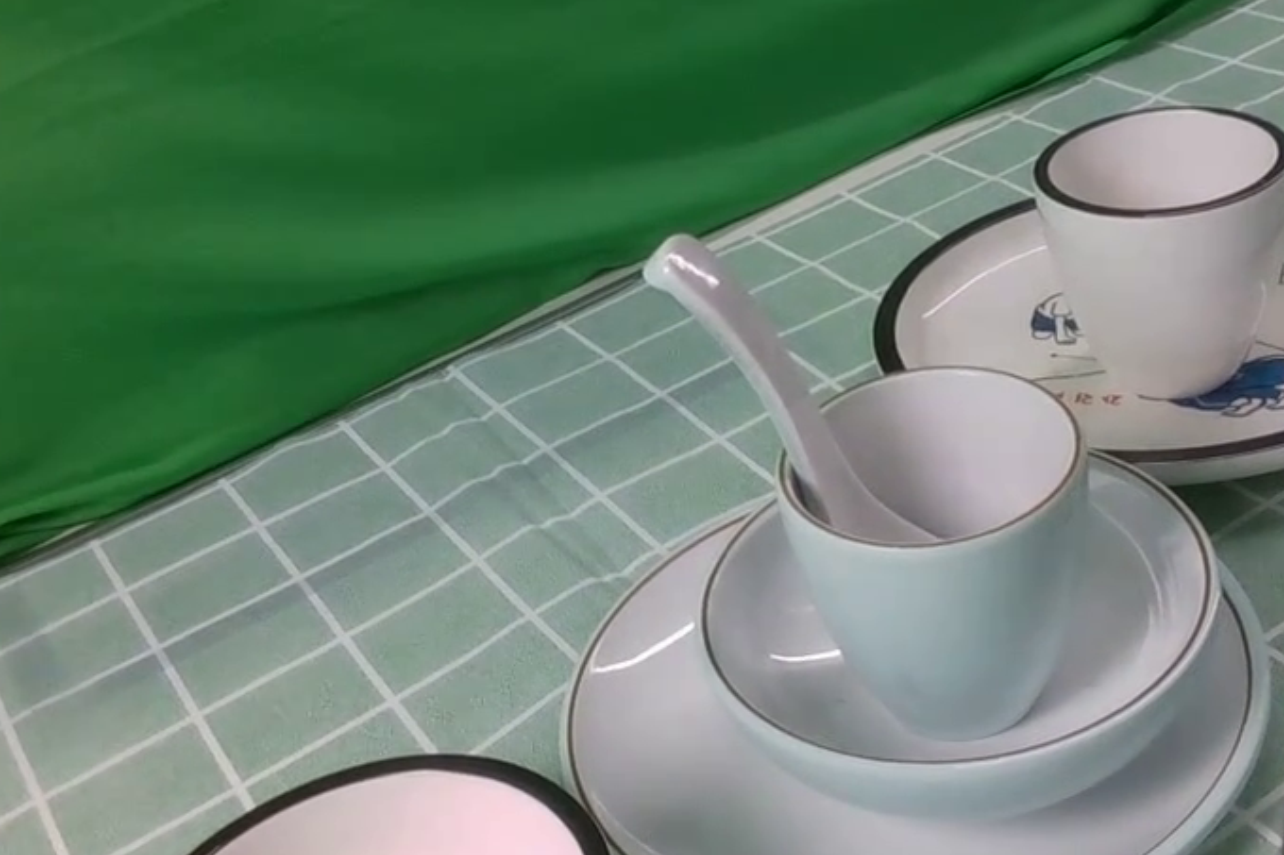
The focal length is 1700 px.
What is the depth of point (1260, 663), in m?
0.42
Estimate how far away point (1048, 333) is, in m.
0.60
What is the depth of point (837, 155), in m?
0.76
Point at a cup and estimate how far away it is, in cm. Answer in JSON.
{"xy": [1164, 184], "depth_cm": 54.5}
